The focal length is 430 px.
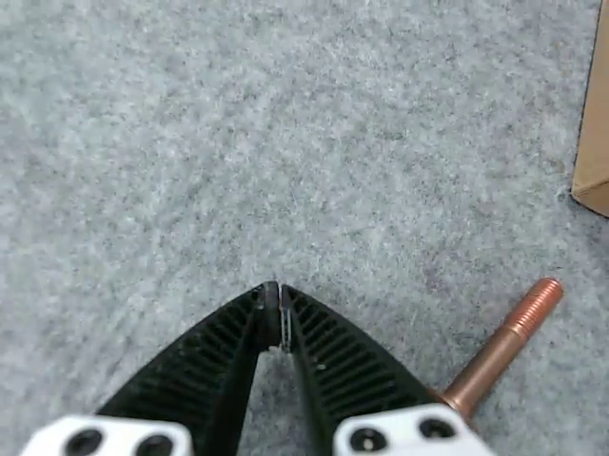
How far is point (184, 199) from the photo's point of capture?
142 mm

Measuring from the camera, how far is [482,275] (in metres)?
0.150

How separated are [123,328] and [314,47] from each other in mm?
118

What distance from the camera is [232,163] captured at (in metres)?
0.147

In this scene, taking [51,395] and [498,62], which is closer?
[51,395]

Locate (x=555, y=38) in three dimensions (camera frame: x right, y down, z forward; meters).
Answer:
(0.110, -0.076, 0.180)

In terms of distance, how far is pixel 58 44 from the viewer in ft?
0.491

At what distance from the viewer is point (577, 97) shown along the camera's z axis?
0.175m

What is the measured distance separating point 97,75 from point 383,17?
10.9cm

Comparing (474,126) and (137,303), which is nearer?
(137,303)

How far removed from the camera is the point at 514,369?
14.4 cm

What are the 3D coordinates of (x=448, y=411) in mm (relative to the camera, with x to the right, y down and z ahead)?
(27, 33, 76)

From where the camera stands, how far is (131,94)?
148 millimetres

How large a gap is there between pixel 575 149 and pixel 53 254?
0.190 meters

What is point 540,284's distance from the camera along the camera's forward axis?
5.82 inches

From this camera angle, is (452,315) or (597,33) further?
(597,33)

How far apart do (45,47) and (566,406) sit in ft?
0.700

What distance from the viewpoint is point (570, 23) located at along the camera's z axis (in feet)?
0.603

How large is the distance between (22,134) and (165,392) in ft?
0.341

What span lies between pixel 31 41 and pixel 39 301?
9.0cm

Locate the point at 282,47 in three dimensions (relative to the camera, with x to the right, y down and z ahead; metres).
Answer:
(-0.004, -0.065, 0.161)
